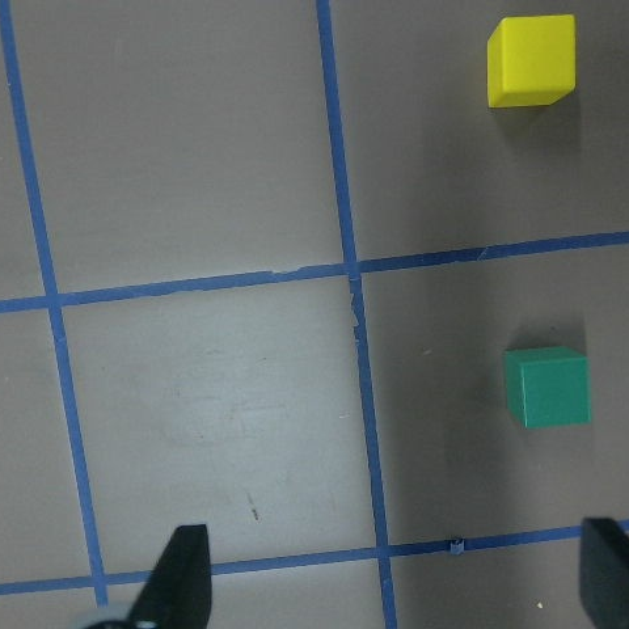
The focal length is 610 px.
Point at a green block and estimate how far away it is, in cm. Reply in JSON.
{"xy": [547, 379], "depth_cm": 44.0}
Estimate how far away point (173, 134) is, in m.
0.47
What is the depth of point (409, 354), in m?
0.49
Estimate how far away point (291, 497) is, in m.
0.50
